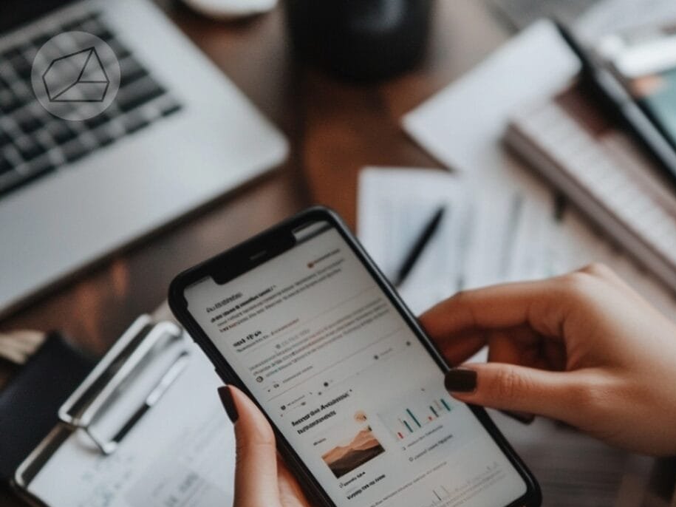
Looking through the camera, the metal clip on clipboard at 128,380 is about five hundred ninety-eight millimetres away.
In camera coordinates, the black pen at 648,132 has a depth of six hundred seventy millimetres.
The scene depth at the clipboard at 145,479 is five hundred eighty-two millimetres.
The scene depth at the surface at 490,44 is seven hundred twenty-eight millimetres.
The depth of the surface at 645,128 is six hundred seventy-one millimetres.
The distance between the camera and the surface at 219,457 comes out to five hundred ninety-two millimetres.
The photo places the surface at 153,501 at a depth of five hundred seventy-nine millimetres.
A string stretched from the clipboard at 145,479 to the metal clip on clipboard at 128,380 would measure fifty-one millimetres.
